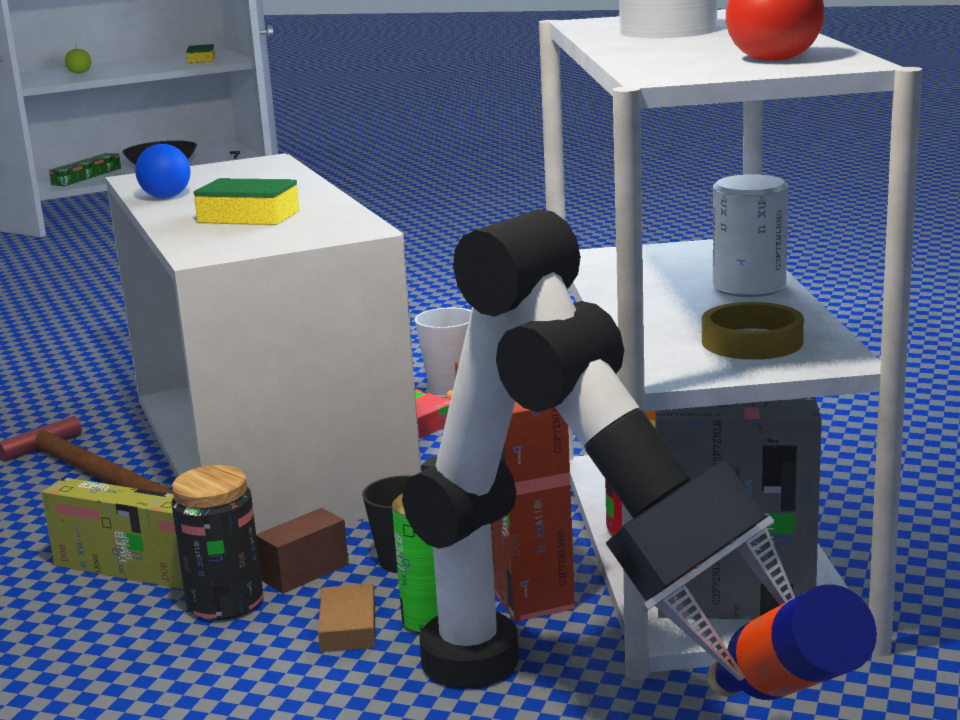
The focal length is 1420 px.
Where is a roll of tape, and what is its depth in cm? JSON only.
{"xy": [752, 340], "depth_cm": 125.2}
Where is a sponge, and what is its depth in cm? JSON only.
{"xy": [246, 201], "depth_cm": 159.9}
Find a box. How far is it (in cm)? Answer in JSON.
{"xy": [113, 531], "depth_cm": 149.5}
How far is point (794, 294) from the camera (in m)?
1.42
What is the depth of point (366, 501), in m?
1.47
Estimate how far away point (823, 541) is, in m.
1.51
